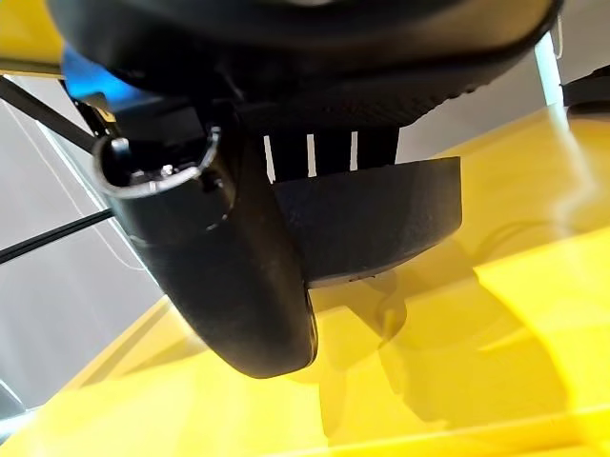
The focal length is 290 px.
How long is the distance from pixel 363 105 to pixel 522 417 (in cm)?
10.1

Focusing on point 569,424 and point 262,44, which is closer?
point 262,44

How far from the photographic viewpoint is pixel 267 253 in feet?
0.224

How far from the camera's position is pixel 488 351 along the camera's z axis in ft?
0.359

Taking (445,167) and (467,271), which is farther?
(467,271)

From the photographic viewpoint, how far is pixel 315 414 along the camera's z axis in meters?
0.123

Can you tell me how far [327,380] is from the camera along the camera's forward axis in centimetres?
13.5

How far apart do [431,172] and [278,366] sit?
7.0 cm

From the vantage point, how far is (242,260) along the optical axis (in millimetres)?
65

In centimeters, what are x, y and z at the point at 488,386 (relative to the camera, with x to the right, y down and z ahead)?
(6.3, 5.2, 9.8)

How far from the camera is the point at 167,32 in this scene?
4.5cm

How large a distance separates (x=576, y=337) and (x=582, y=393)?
0.023 meters

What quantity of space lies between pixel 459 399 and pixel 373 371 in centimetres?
3.7

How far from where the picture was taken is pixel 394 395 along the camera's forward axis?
0.369ft

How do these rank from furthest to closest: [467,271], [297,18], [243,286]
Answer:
1. [467,271]
2. [243,286]
3. [297,18]

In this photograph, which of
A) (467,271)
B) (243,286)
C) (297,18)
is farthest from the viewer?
(467,271)

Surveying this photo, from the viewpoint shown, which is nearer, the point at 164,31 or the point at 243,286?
the point at 164,31

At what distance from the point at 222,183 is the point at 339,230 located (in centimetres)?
3.7

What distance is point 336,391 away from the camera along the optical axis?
0.127 m

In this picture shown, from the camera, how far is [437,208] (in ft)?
0.286

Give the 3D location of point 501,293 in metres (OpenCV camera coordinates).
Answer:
(0.090, 0.027, 0.131)

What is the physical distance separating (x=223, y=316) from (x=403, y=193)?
0.059m

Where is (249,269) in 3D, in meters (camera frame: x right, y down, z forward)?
(-0.013, 0.008, 0.067)
